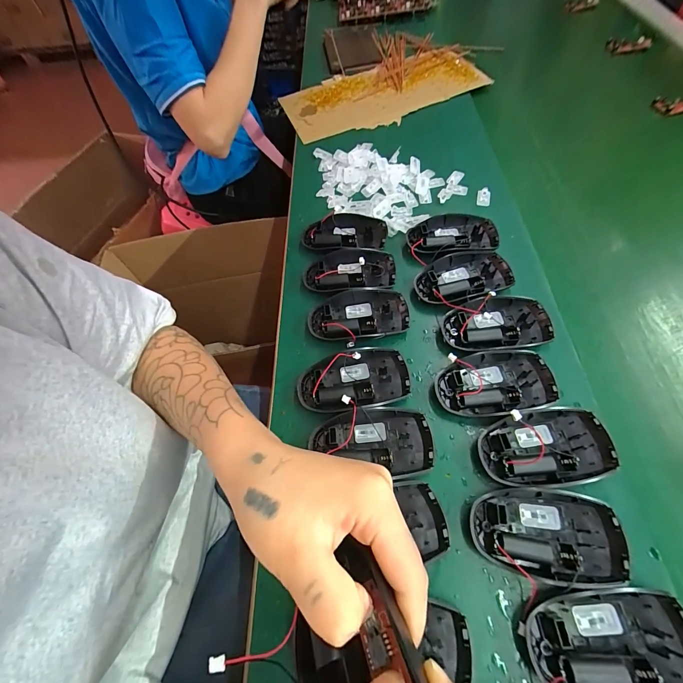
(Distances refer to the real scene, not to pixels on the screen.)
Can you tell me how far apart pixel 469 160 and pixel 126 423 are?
551 mm

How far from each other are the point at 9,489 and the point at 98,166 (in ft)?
4.395

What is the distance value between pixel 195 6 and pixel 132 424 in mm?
643

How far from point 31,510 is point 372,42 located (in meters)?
0.968

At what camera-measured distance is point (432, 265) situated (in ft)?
1.209

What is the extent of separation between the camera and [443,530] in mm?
248

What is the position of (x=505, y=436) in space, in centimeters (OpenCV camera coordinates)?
(13.6, 7.9, 27.2)

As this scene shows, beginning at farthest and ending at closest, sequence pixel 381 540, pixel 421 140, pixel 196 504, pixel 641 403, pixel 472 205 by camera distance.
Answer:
pixel 421 140, pixel 472 205, pixel 196 504, pixel 641 403, pixel 381 540

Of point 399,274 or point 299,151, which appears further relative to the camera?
point 299,151

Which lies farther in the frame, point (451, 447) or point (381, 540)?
point (451, 447)

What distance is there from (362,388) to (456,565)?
15.4 cm

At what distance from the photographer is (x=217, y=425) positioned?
0.208m

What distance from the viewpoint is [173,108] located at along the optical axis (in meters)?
0.502

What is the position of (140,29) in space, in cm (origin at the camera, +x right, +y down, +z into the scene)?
(-27.9, -43.2, 45.5)

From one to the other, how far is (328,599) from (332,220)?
391 mm

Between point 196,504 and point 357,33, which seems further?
point 357,33

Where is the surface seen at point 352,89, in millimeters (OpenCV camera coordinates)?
(20, -471, 613)

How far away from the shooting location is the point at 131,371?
0.901ft

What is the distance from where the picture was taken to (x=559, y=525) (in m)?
0.250

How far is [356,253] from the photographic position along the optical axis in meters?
0.389

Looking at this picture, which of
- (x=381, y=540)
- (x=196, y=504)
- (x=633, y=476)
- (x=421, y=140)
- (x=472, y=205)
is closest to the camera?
(x=381, y=540)

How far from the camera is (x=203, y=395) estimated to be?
0.786 ft

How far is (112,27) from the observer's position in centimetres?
47.2
